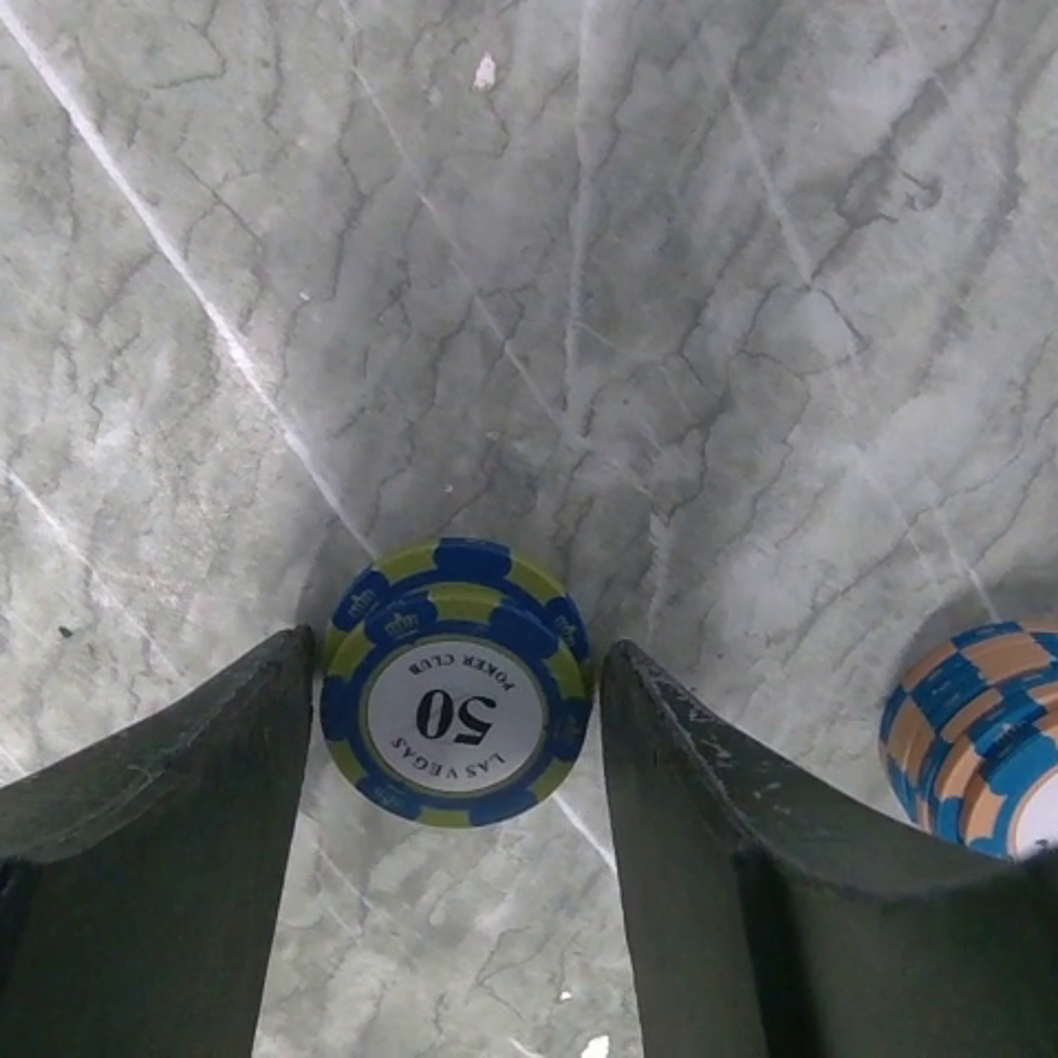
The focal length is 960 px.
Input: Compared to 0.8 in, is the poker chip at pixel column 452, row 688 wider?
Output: Yep.
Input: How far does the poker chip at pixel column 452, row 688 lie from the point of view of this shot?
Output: About 0.138 m.
